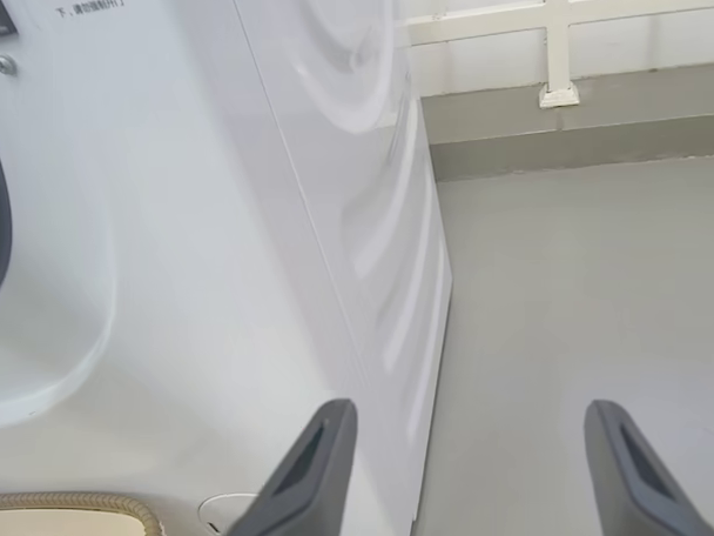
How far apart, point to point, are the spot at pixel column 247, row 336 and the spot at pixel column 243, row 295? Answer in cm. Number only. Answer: 2.9
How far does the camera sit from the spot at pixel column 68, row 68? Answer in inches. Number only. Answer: 10.0
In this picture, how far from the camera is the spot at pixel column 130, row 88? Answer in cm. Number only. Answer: 25.1
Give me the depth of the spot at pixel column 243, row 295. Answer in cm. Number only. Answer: 30.2
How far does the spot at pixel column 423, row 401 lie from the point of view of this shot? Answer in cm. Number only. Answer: 53.6
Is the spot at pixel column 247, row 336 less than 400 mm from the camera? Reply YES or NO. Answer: YES
